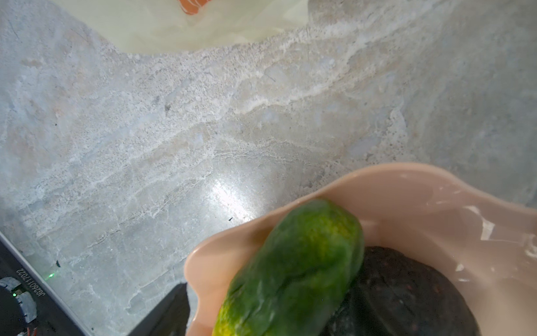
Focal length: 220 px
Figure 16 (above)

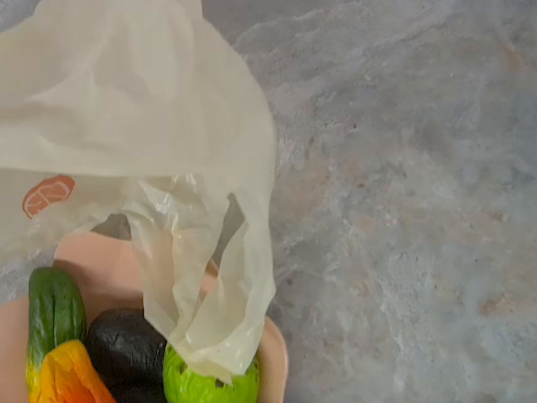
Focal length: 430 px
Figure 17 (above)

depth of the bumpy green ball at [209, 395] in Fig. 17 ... 10.6 inches.
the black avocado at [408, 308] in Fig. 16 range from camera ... 3.8 inches.
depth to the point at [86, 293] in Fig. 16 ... 10.1 inches.
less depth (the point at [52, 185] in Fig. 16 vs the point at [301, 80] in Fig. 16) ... The point at [301, 80] in Fig. 16.
